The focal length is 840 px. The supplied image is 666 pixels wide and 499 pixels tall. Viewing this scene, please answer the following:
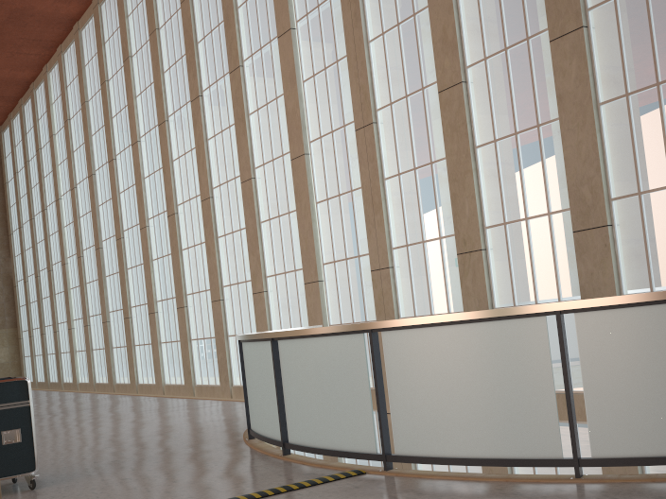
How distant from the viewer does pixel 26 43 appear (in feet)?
141

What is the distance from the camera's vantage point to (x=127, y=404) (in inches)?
992

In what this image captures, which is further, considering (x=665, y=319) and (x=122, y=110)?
(x=122, y=110)

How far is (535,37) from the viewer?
15.8 meters

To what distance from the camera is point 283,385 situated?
11662mm

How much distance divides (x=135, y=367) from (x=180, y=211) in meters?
8.82

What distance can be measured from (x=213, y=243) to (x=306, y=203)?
6528 millimetres

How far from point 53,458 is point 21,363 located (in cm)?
4527

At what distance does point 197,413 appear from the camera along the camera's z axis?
65.2 ft

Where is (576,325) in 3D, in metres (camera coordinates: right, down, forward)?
(2.41, 0.75, 8.18)

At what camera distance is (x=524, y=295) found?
1628 centimetres

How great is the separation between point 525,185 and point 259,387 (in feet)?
22.4

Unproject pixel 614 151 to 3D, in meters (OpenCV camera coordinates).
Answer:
(4.83, -1.68, 14.30)

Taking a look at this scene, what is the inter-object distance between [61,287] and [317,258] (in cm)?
2815

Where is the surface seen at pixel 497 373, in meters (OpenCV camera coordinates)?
(1.71, 1.30, 8.65)

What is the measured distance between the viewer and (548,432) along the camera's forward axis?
27.3 ft

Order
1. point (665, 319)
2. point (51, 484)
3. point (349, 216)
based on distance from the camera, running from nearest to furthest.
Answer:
point (665, 319)
point (51, 484)
point (349, 216)

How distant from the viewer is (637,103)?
45.5ft

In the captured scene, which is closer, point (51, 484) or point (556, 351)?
point (51, 484)

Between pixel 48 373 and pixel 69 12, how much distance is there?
71.8ft

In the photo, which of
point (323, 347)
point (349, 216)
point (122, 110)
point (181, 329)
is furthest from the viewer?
point (122, 110)

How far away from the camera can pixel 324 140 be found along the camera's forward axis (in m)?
22.4

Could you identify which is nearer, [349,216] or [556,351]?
[556,351]
